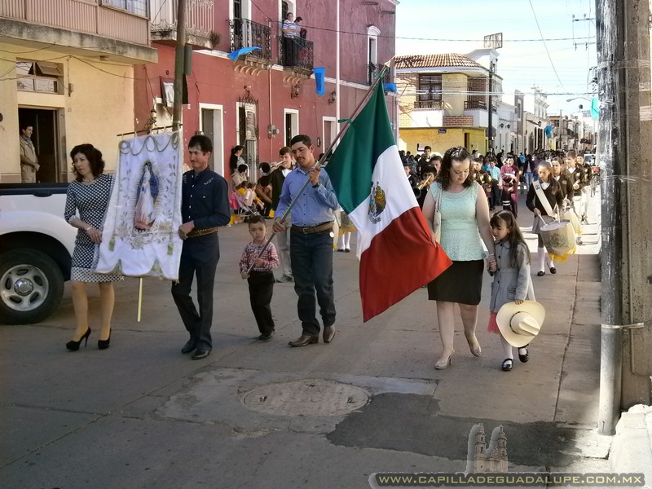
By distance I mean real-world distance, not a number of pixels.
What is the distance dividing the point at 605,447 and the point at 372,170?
9.91 feet

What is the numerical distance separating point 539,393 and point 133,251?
11.9ft

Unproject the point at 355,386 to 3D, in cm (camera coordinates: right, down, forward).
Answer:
(23, 108, 608)

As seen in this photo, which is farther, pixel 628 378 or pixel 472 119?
pixel 472 119

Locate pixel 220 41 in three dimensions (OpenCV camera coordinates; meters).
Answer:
(-2.98, -5.74, 22.50)

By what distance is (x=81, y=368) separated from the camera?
21.8ft

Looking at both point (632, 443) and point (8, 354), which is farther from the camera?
point (8, 354)

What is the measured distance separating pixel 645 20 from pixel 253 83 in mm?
20786

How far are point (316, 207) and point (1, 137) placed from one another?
34.1ft

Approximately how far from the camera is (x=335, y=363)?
675cm

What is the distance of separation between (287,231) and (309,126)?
59.5 feet

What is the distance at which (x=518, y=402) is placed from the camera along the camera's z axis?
18.6 ft

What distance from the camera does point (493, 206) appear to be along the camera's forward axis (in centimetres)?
2538

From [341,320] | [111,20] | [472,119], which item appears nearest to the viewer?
[341,320]

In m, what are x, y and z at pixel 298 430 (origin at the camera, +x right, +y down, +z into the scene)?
(-0.18, 1.20, 5.12)

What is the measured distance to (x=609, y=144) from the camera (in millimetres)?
4977

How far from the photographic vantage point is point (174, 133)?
7094 millimetres

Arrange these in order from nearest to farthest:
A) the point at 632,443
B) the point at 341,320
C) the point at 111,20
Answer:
1. the point at 632,443
2. the point at 341,320
3. the point at 111,20

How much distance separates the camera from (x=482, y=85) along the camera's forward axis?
204ft

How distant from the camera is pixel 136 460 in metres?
4.64

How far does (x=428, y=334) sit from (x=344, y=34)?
25273 mm

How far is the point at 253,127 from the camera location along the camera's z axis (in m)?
24.8
